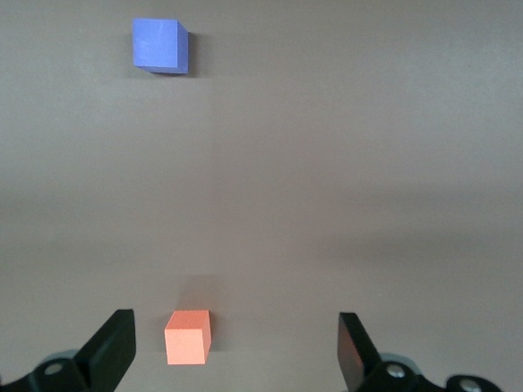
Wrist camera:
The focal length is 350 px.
[request] To make the centring error on the blue block @ (159, 38) worse, should the camera be rotated right or left?
[reply] Right.
[request] If the camera had to dodge the blue block @ (159, 38), which way should it dodge, right or left?
[reply] Right.
[request] If the photo is cropped starting at the lower edge, would the blue block @ (159, 38) be removed before the orange block @ (187, 329)?
[reply] No.
[request] A graduated filter darkens the photo progressively toward its top edge. Which of the blue block @ (159, 38) or the orange block @ (187, 329) gets darkened more?
[reply] The blue block.
